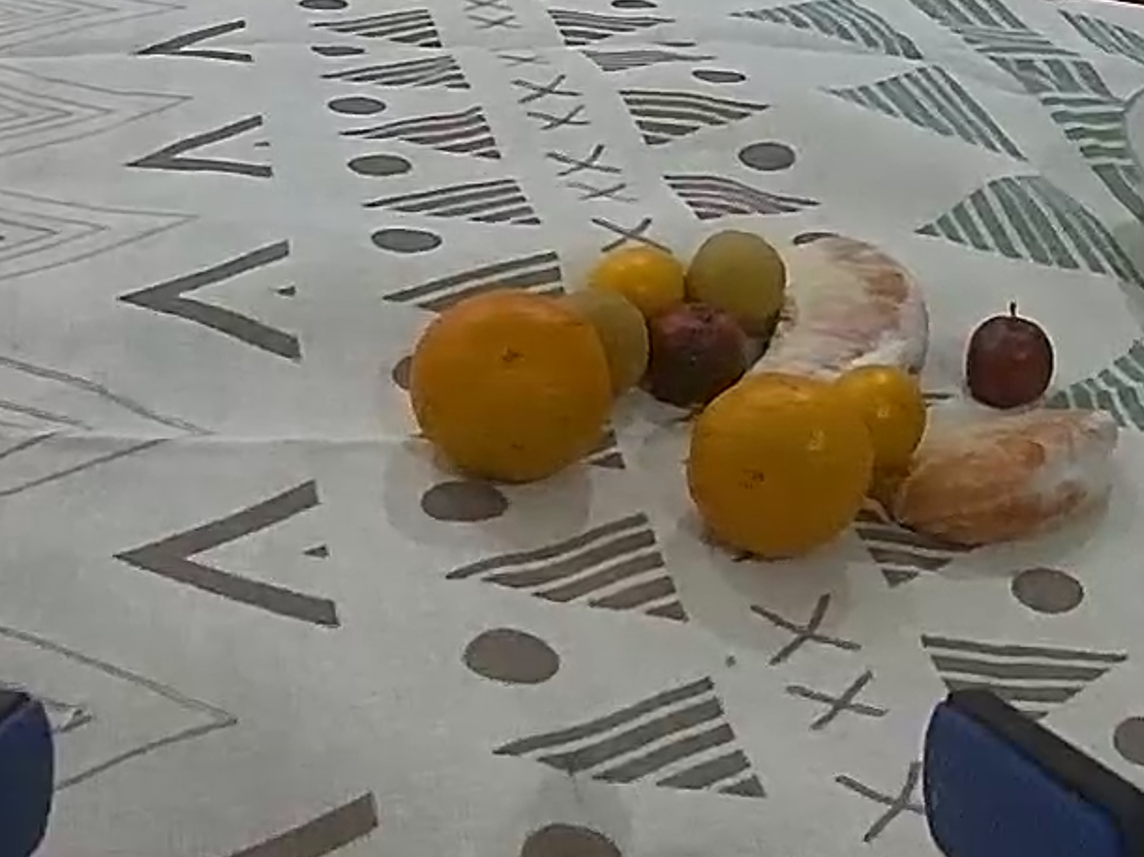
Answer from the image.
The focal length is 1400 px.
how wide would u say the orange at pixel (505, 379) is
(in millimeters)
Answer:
44
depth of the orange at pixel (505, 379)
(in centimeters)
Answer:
29.1
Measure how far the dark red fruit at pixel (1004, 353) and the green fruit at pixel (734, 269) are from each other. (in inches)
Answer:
2.9
